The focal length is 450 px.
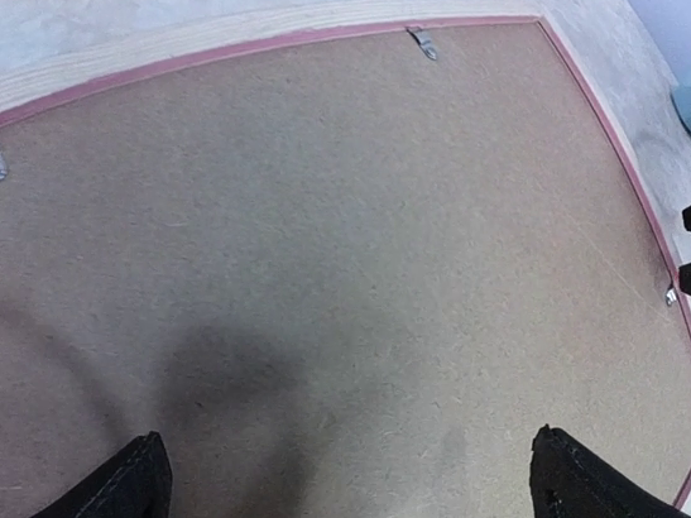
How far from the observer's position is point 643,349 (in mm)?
200

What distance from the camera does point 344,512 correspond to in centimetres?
12.0

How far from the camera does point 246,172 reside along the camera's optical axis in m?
0.134

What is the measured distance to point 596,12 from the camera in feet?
1.074

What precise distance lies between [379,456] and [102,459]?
81 millimetres

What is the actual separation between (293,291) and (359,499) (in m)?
0.067

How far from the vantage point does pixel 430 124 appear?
0.171 meters

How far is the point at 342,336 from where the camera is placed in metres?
0.134

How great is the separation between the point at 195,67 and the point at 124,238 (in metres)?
0.064

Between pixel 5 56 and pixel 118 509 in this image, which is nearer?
pixel 118 509

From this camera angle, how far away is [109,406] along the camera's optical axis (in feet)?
0.333

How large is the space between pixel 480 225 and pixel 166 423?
5.14 inches

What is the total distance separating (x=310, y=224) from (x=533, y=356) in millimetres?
102

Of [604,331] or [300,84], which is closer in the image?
[300,84]

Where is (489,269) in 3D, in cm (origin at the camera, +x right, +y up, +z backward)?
(5.5, -0.4, -16.5)

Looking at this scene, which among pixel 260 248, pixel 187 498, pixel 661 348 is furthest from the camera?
pixel 661 348

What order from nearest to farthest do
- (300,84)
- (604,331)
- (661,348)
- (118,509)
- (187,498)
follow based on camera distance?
(118,509) → (187,498) → (300,84) → (604,331) → (661,348)

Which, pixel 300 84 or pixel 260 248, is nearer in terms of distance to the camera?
pixel 260 248

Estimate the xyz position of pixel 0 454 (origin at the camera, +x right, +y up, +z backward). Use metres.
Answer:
(-0.090, -0.052, -0.085)

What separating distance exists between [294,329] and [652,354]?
0.203 metres

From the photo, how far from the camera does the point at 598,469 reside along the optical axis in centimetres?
7.2

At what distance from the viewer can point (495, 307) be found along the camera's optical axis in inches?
6.34

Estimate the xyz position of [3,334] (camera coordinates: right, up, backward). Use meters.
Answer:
(-0.091, -0.021, -0.093)
